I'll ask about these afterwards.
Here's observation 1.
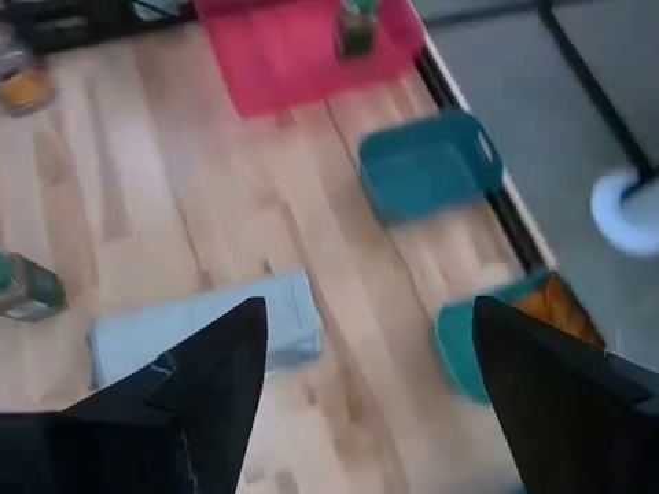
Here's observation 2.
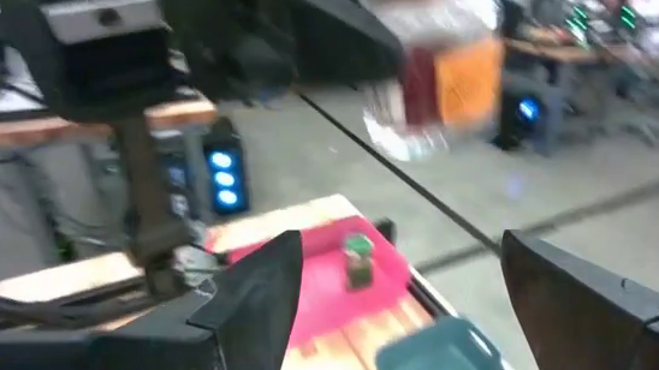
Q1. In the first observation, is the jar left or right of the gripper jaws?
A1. left

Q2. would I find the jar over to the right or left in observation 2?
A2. right

